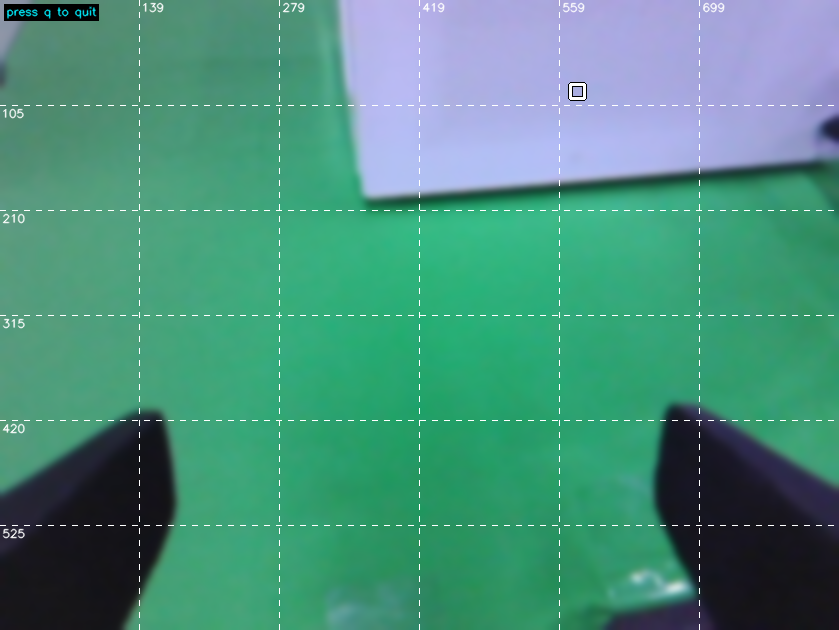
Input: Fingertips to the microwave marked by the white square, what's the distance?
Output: 435 millimeters
